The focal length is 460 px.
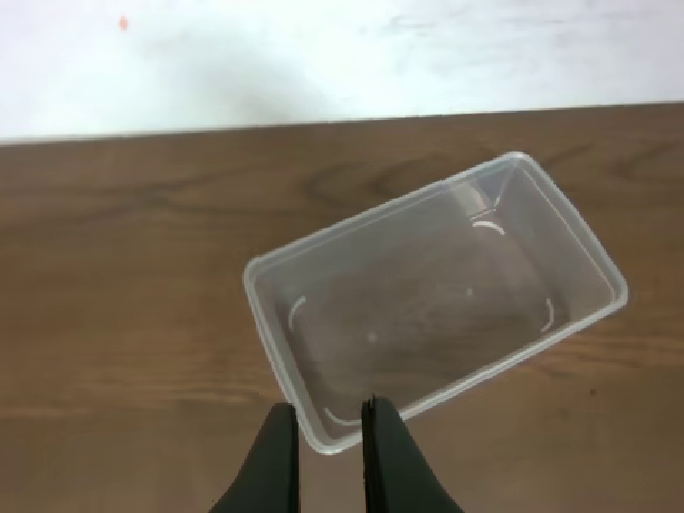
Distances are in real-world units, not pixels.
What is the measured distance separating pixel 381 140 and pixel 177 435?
0.418 metres

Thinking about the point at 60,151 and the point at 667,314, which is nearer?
the point at 667,314

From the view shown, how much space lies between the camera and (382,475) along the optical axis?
6.8cm

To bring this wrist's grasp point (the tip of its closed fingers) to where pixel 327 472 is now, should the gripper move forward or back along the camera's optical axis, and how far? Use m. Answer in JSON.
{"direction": "back", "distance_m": 0.029}

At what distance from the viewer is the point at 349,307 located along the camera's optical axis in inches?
20.14

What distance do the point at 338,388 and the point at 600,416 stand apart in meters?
0.265

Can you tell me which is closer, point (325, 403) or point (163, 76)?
point (325, 403)

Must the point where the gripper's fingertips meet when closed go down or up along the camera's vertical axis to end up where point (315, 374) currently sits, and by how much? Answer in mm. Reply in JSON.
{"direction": "down", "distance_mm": 88}

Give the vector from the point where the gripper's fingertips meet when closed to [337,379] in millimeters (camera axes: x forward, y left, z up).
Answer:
(385, 6, -94)

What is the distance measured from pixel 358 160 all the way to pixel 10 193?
441mm

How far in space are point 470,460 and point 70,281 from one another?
0.477m

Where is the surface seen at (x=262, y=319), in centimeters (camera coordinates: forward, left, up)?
(41.2, 7.0, -5.6)

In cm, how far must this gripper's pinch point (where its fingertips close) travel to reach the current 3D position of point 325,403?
39.2

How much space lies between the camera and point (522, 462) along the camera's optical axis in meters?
0.440

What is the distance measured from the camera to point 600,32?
1.671ft

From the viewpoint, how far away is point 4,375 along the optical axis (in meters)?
0.494

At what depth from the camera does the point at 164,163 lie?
1.969ft

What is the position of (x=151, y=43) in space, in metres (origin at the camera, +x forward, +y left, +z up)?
(0.482, 0.197, 0.221)

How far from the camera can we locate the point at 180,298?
1.716ft

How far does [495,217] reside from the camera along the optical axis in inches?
21.63

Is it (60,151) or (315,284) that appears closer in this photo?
(315,284)

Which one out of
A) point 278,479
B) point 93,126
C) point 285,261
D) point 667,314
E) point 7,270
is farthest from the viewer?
point 93,126

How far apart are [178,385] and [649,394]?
1.587 ft

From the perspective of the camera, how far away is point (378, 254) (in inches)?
21.08

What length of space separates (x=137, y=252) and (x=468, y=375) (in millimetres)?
398

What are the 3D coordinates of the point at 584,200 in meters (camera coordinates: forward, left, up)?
(0.556, -0.297, 0.069)

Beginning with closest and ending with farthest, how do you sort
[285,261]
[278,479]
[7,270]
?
[278,479], [285,261], [7,270]
